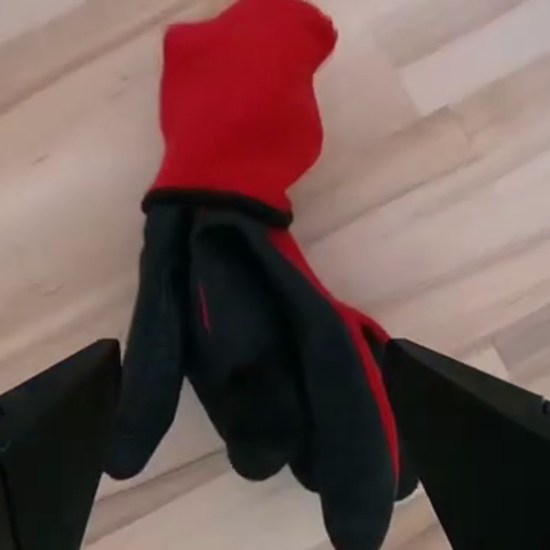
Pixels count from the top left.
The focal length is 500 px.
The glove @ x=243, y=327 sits 16 cm from the camera.
